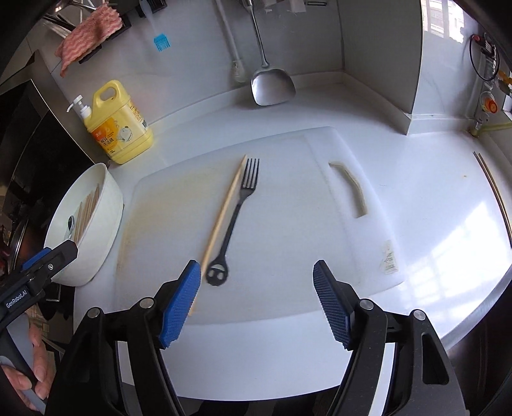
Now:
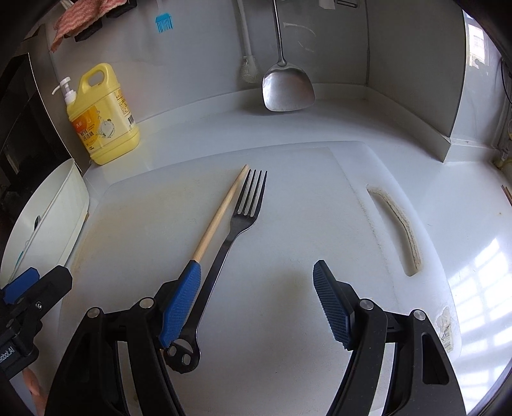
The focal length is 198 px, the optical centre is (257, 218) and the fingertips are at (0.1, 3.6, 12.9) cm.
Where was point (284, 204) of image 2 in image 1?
[272, 179]
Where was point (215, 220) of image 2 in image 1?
[228, 195]
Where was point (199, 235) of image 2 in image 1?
[220, 204]
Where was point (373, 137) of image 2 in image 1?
[343, 120]
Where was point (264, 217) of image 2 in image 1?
[260, 189]
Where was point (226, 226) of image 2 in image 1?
[236, 197]
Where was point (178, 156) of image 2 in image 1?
[192, 151]
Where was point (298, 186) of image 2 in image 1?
[281, 167]
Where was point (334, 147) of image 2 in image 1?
[308, 134]
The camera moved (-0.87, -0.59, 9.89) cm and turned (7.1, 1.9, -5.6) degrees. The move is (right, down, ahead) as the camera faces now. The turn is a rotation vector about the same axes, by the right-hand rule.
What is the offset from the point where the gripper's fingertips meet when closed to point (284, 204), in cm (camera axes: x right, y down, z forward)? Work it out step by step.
In image 1: (272, 179)
Lens distortion: small
Corrected for the turn = (272, 179) rotated by (-7.1, -1.9, 5.6) degrees = (268, 205)
Parallax in x = 268 - 284 = -16 px
Pixels from centre = 268 - 257 = 11 px
Depth = (focal length × move right - pixels from centre × move ahead) / parallax = (198 × (-0.87) - 11 × 9.89) / (-16) = (-172.26 - 108.79) / (-16) = -281.05 / (-16) = 17.6 cm
Right of the camera = (x - centre x) × depth / focal length = (284 - 257) × 17.6 / 198 = 2.4 cm
Down from the camera = (y - centre y) × depth / focal length = (204 - 218) × 17.6 / 198 = -1.2 cm
Offset = (right, down, depth) - fingertips = (2.4, -1.2, 17.6) - (0.1, 3.6, 12.9) = (2.3, -4.8, 4.7) cm
If I closed now, would that point be between the fingertips? no
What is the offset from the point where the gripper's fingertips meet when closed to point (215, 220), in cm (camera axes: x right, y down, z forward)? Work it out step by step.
In image 1: (228, 195)
Lens distortion: small
Corrected for the turn = (228, 195) rotated by (-7.1, -1.9, 5.6) degrees = (223, 217)
Parallax in x = 223 - 215 = 8 px, too small to triangulate
Estimated depth ≈ 16.4 cm
Right of the camera = (x - centre x) × depth / focal length = (215 - 257) × 16.4 / 198 = -3.5 cm
Down from the camera = (y - centre y) × depth / focal length = (220 - 218) × 16.4 / 198 = 0.2 cm
Offset = (right, down, depth) - fingertips = (-3.5, 0.2, 16.4) - (0.1, 3.6, 12.9) = (-3.6, -3.4, 3.5) cm
If I closed now, would that point be between the fingertips? no
